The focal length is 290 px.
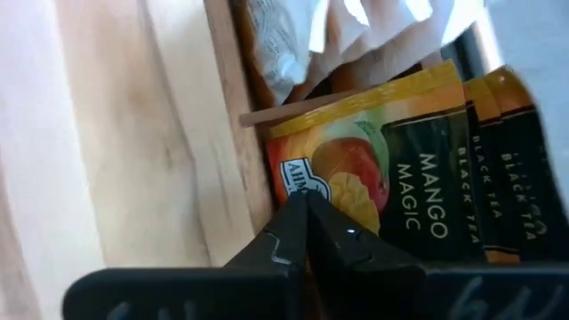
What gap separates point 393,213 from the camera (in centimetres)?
8.8

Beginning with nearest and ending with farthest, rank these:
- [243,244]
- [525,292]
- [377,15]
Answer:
[525,292], [377,15], [243,244]

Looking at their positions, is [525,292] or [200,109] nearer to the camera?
[525,292]

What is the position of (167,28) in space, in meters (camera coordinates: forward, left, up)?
(0.155, 0.062, 0.069)

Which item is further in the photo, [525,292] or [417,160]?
[417,160]

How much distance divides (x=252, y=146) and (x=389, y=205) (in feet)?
0.168

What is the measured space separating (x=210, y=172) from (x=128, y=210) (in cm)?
4.7

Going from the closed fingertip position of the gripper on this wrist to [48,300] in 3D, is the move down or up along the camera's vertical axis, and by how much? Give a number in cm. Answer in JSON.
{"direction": "down", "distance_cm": 5.4}

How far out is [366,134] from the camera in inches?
3.66

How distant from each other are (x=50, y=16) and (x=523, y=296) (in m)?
0.220

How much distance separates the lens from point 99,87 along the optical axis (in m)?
0.154

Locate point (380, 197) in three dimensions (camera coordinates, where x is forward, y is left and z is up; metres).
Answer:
(0.090, -0.030, -0.013)

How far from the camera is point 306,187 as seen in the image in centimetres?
10.1

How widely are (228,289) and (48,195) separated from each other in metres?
0.165

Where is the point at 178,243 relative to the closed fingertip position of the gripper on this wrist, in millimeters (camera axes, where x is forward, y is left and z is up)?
(38, 64, -25)

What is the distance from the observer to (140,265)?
0.481ft

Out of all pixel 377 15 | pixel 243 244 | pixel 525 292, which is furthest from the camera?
pixel 243 244

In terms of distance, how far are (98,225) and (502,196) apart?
6.84 inches

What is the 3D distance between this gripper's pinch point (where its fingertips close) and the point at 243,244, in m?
0.054

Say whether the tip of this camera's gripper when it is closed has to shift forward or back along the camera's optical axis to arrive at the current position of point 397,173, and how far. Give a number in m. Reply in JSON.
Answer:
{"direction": "back", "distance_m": 0.020}

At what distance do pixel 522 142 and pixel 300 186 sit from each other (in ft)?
0.215

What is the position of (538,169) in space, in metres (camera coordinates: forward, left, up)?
(0.077, -0.069, -0.003)

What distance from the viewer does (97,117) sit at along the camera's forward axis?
153 mm

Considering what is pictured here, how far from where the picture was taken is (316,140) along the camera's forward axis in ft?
0.325

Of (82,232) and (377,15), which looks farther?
(82,232)

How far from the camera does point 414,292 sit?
0.037m

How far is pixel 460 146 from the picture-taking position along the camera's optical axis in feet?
0.275
